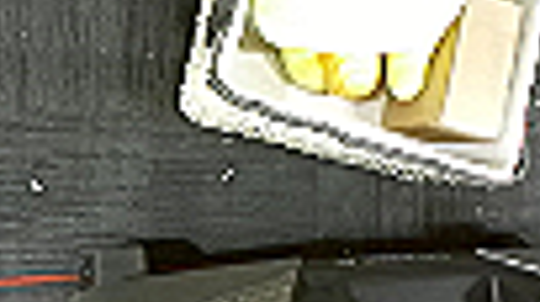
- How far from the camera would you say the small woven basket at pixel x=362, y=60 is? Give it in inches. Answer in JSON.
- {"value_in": 22.4}
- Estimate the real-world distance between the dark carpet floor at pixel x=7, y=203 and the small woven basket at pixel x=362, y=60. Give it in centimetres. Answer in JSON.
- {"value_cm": 43.6}
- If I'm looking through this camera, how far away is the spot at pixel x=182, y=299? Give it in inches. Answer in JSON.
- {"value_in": 15.8}
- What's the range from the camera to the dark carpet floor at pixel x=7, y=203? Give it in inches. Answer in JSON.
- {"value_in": 21.1}
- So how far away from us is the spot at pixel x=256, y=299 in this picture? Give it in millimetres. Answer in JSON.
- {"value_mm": 399}
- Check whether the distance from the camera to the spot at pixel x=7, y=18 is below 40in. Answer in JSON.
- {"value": true}
